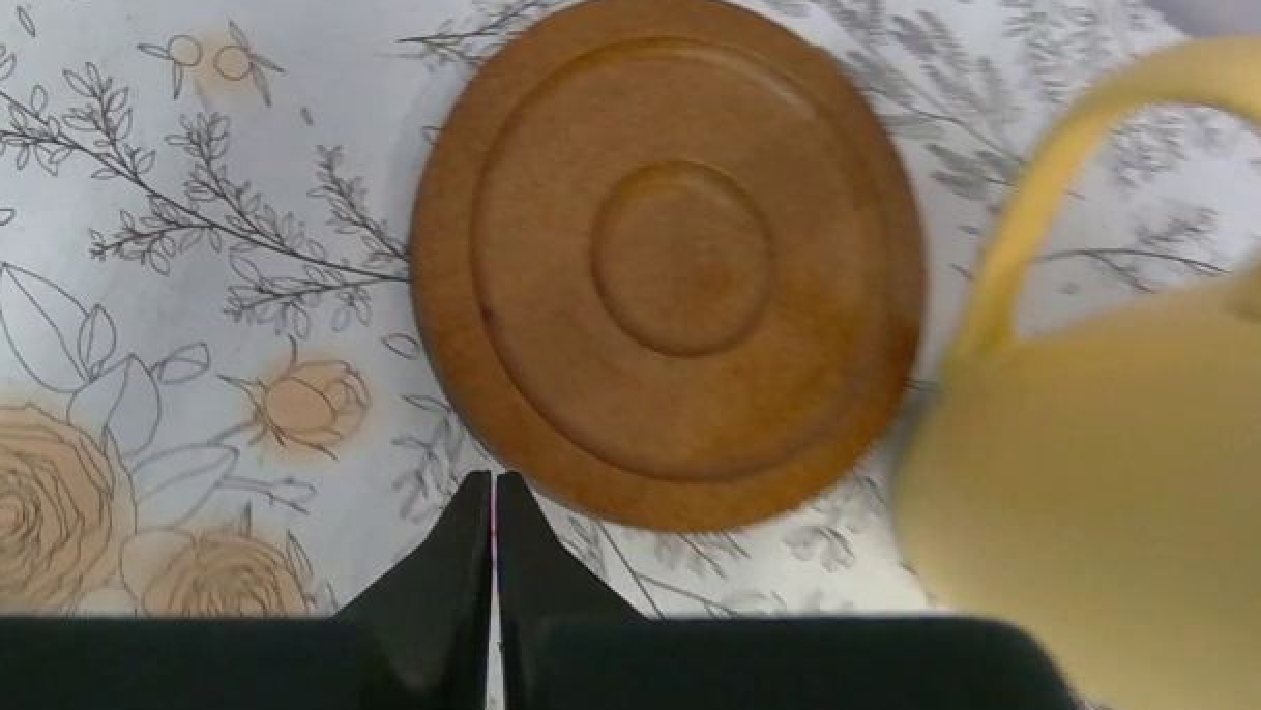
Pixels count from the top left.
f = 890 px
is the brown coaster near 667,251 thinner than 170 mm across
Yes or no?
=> Yes
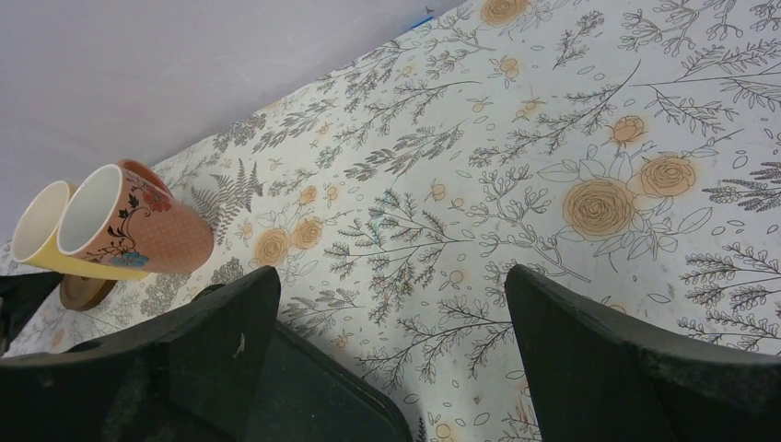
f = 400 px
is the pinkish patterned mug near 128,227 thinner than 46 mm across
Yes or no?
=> No
